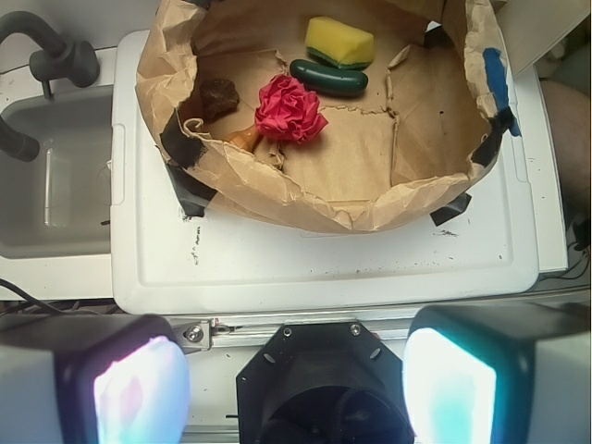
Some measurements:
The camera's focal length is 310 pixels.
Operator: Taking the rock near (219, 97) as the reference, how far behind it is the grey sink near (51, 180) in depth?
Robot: around 113 mm
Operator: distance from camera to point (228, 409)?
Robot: around 278 mm
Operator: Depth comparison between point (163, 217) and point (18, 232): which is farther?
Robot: point (18, 232)
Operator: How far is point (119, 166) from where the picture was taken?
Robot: around 302 mm
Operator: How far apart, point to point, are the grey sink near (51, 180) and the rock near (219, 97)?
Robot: around 280 mm
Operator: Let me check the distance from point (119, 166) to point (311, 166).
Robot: around 192 mm
